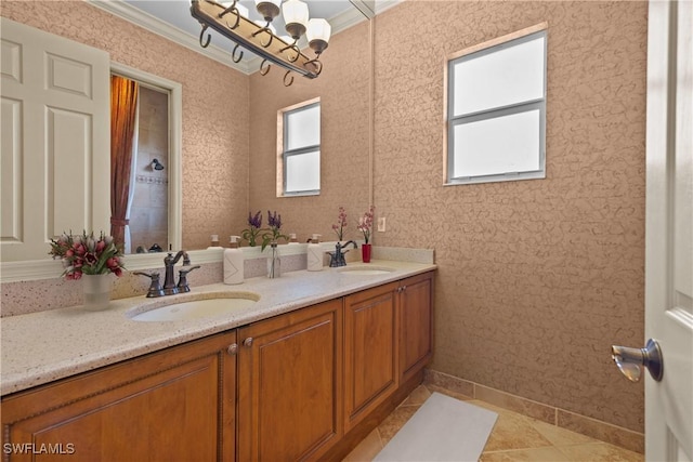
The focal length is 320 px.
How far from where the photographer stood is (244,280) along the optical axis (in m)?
1.62

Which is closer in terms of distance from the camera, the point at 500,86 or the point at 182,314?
the point at 182,314

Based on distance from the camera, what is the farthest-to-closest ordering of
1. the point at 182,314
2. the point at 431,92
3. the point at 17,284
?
the point at 431,92 > the point at 182,314 > the point at 17,284

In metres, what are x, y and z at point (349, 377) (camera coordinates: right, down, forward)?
(0.01, 0.69, 1.50)

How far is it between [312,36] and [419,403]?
7.95 ft

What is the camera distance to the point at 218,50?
59.0 inches

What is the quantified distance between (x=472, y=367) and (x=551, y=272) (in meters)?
0.82

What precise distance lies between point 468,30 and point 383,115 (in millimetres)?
772

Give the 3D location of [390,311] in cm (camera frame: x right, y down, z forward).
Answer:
(25, 46, 181)

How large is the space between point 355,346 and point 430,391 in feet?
3.43

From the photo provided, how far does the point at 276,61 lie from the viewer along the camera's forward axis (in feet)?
5.74

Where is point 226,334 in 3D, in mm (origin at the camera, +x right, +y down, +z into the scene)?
(-375, 326, 995)

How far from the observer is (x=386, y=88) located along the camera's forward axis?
248cm

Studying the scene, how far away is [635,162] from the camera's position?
1.61 metres

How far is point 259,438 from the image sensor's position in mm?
1081

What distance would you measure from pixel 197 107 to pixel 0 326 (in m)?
1.02

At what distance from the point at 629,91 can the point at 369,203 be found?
1.64 m

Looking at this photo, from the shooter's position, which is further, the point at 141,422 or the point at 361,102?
the point at 361,102

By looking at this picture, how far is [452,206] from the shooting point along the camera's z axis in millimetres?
2203

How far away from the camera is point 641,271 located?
5.30 feet

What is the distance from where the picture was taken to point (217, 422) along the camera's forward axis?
970 millimetres

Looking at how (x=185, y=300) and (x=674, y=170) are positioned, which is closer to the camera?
(x=674, y=170)

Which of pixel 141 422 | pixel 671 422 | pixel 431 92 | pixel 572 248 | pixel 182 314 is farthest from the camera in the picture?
pixel 431 92
